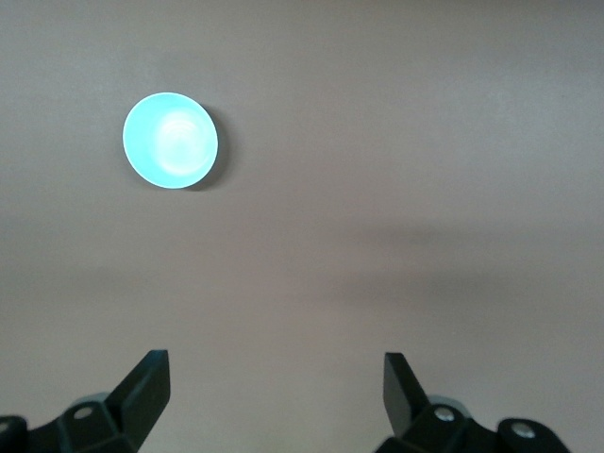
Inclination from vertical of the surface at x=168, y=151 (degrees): 88
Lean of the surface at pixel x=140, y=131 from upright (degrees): 39
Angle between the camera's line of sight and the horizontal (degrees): 78
